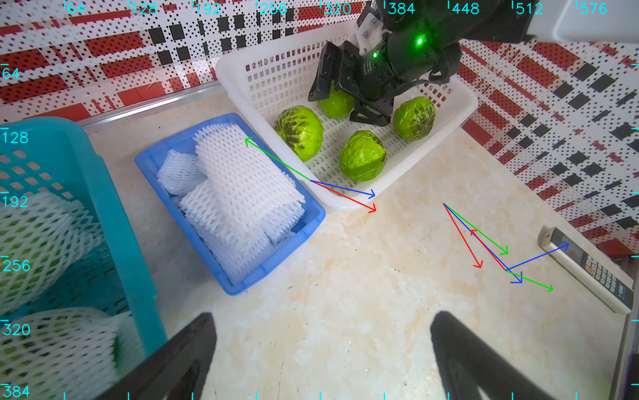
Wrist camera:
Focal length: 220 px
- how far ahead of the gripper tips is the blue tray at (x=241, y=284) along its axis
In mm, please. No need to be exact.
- 95 mm more.
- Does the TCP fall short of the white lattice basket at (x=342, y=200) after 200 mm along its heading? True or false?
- False
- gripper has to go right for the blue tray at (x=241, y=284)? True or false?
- False
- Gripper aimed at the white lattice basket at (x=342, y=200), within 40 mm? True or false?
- True
